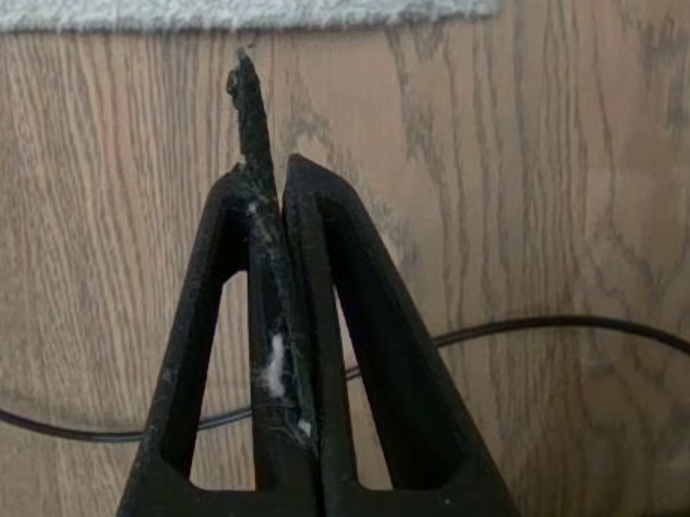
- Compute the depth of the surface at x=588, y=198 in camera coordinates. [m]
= 0.516
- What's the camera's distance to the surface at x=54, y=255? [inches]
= 19.6
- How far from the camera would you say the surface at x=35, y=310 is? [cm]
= 51.0
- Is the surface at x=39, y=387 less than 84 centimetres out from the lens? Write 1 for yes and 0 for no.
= 1
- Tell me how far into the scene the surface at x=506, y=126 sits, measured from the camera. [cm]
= 49.6
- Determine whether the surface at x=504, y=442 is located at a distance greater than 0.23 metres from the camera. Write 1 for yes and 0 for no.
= 1
